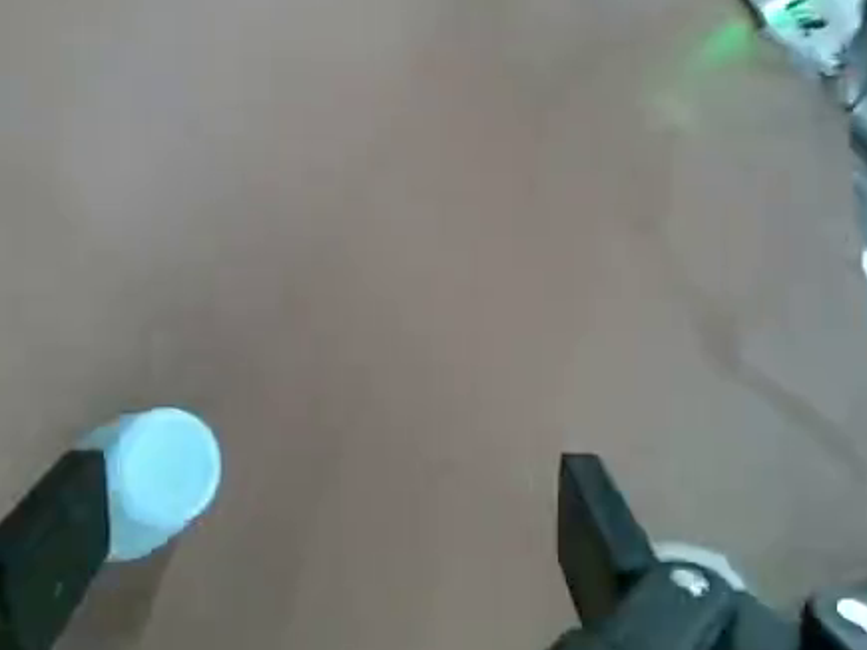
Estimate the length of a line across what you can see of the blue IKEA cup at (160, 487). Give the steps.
Physical span ≈ 6.3 cm
Edges: (145, 411), (171, 538)
Span in the image = sqrt((171 - 145)^2 + (538 - 411)^2) = 130 px
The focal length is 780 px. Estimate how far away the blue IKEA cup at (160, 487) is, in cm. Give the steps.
Depth = focal length * physical span / span in the image = 780 * 6.3 / 130 = 37.8 cm
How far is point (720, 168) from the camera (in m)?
0.92
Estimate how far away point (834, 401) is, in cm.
83.5
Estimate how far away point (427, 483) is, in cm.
54.5
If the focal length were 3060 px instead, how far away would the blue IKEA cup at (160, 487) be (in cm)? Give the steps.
Depth = focal length * physical span / span in the image = 3060 * 6.3 / 130 = 148.3 cm
